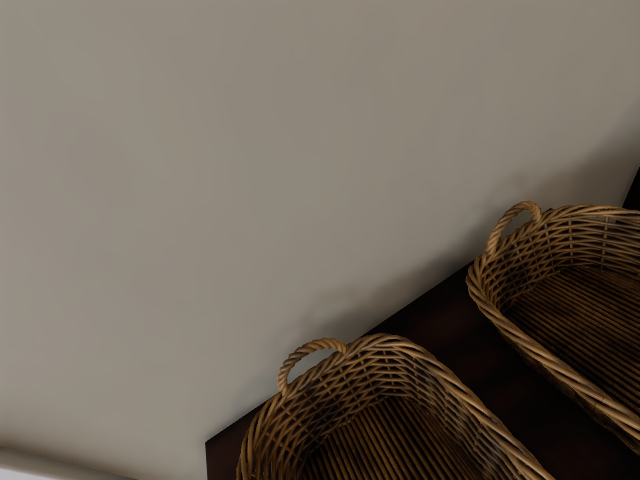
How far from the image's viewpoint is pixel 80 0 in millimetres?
130

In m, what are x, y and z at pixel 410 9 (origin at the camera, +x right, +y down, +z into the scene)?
(0.066, -0.169, 0.195)

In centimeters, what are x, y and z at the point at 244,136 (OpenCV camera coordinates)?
(-5.4, -7.3, 18.9)

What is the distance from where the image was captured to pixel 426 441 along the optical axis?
25.5 cm

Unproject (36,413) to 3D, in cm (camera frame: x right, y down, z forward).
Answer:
(-23.7, 14.5, 22.2)

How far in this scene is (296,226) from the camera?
242mm

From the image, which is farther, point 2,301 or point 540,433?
point 540,433

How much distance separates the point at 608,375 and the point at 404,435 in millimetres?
196

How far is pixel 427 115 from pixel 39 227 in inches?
11.92

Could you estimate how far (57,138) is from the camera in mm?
150

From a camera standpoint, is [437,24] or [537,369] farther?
[537,369]

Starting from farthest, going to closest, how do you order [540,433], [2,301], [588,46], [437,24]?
[588,46], [540,433], [437,24], [2,301]

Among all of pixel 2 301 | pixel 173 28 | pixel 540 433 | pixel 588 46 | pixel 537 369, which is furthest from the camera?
pixel 588 46

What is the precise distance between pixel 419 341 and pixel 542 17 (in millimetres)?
351

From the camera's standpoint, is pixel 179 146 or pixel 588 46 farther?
pixel 588 46

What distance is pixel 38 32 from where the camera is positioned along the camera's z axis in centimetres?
12.9

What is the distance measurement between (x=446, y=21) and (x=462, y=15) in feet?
0.054

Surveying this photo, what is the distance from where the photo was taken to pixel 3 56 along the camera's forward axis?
0.422 ft

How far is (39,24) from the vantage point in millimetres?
128

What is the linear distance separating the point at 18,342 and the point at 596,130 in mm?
665

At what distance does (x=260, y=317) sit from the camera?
0.275 meters

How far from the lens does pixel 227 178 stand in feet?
0.648

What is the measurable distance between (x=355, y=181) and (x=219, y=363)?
23.4cm
